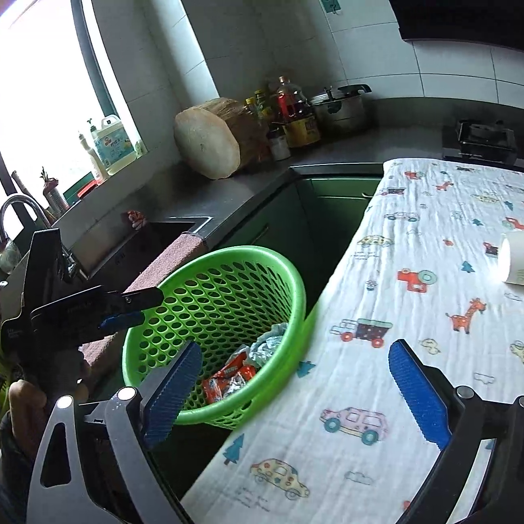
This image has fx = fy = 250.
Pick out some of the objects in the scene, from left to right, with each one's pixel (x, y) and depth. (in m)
detergent bottle: [99, 172]; 0.644 m
pink towel: [103, 356]; 0.335 m
detergent bottle: [113, 145]; 0.654 m
red snack wrapper: [214, 388]; 0.375 m
round wooden chopping block: [217, 138]; 0.680 m
red snack wrapper: [231, 368]; 0.393 m
red snack wrapper: [247, 372]; 0.388 m
cooking oil bottle: [301, 127]; 0.752 m

